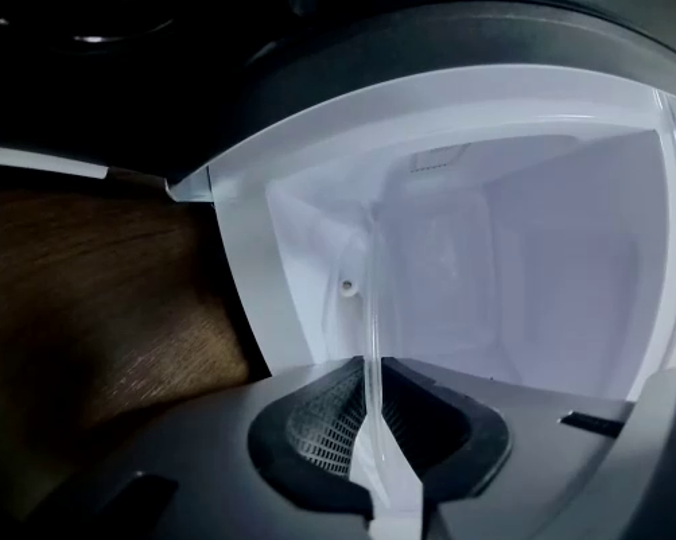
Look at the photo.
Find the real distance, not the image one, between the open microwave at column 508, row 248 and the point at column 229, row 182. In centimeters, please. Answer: 32.3 centimeters.
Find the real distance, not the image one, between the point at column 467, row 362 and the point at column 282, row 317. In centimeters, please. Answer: 33.5 centimeters.
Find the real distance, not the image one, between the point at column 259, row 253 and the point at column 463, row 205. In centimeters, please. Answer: 29.8 centimeters.
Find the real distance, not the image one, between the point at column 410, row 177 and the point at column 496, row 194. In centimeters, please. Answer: 13.2 centimeters.
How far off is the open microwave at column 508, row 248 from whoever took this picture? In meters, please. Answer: 0.228 meters.
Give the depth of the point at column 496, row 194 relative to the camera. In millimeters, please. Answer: 222 millimeters.
